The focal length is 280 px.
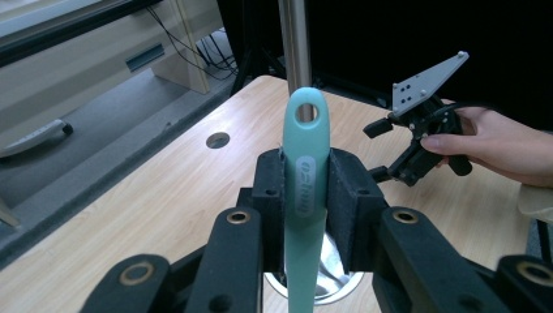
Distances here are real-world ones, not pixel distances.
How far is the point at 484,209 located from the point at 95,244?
1.907 ft

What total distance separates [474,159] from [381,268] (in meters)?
0.380

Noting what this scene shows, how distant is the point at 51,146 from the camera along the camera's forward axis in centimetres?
164.1

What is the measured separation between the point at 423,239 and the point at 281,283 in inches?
13.10

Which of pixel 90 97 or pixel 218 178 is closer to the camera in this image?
pixel 218 178

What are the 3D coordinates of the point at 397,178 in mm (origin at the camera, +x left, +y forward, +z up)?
(-156, 359, -28)

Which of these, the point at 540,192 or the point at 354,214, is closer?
the point at 354,214

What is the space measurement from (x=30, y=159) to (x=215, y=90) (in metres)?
1.122

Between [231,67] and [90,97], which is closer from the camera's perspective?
[90,97]

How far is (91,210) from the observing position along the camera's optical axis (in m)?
0.485

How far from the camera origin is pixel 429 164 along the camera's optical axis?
34.4 cm

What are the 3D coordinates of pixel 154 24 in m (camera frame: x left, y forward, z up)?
(0.616, 1.433, 0.674)

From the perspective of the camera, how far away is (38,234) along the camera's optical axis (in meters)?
1.258

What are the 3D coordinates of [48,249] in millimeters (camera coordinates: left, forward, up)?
(356, 440, -148)

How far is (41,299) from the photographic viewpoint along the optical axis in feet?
1.274

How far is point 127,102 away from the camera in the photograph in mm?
1890

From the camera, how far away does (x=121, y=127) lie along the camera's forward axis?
1694mm

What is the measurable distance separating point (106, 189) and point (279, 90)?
1121mm

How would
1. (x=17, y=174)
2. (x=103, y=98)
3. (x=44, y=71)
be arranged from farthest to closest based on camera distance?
(x=103, y=98), (x=17, y=174), (x=44, y=71)

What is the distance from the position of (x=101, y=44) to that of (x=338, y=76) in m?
1.224

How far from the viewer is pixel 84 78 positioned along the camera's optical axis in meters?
1.268

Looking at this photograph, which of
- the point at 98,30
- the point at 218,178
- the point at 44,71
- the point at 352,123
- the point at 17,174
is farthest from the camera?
the point at 17,174

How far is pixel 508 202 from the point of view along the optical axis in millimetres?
399

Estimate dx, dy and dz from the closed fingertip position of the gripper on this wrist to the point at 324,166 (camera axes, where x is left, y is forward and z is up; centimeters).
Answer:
(-0.8, -0.4, 0.3)

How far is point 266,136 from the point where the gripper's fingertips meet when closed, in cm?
45.4

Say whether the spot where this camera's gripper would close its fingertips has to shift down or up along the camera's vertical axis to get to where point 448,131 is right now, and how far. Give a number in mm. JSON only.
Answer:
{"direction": "up", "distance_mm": 36}

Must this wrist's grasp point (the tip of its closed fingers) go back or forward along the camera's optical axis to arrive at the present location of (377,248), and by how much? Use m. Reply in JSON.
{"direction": "back", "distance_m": 0.037}
